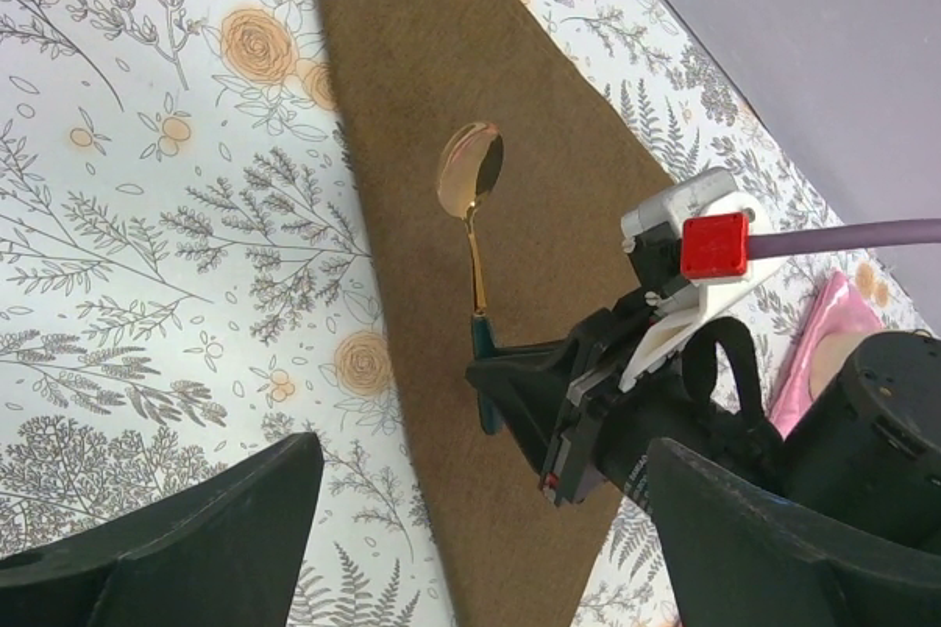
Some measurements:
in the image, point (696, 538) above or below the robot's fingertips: below
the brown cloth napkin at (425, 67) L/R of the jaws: left
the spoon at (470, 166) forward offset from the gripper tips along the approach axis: 17 cm
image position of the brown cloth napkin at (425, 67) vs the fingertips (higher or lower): higher
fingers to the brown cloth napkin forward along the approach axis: 31 cm
